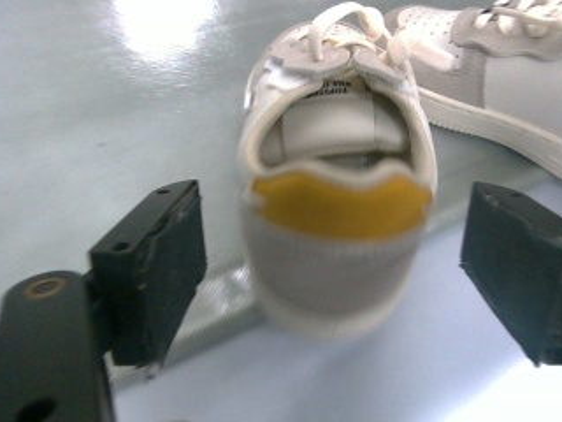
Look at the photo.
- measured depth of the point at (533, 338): 7.5 cm
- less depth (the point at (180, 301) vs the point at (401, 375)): the point at (180, 301)
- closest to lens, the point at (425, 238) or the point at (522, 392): the point at (522, 392)
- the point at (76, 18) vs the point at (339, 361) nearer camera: the point at (339, 361)
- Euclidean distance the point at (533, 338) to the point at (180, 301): 7.7 cm
